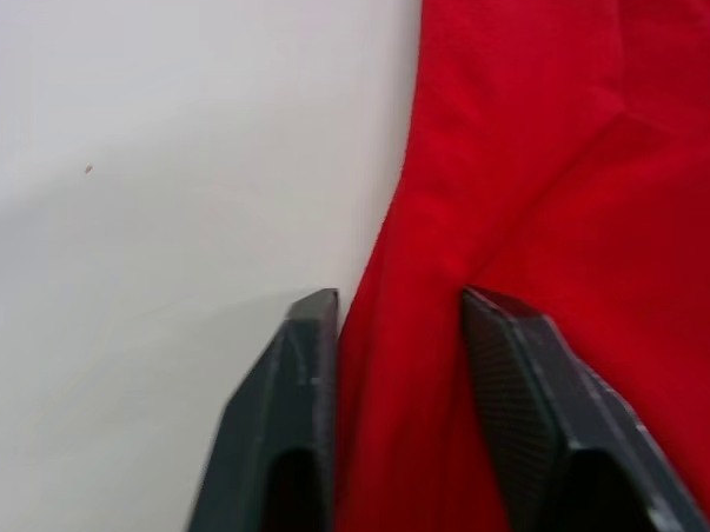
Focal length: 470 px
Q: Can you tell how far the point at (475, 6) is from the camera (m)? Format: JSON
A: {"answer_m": 0.118}
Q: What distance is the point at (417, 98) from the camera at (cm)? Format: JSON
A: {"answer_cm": 11.2}
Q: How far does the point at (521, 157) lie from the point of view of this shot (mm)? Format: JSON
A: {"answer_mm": 106}
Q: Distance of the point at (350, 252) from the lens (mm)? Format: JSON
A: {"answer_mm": 103}
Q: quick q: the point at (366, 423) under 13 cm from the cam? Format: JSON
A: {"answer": true}
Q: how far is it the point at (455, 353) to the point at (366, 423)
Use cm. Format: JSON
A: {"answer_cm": 2.1}
